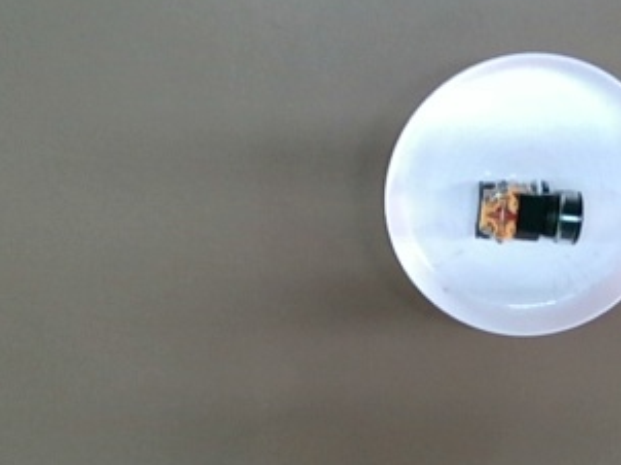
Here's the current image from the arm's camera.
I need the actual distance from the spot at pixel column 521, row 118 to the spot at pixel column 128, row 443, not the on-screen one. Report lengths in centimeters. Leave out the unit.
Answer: 36.0
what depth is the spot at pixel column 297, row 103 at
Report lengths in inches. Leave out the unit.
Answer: 20.3
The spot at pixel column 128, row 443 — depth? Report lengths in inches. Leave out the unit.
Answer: 23.4
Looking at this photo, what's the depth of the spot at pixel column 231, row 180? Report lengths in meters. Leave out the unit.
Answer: 0.534
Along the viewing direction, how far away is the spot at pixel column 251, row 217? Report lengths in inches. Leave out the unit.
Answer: 21.2
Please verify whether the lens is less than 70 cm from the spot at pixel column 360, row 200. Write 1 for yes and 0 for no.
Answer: 1
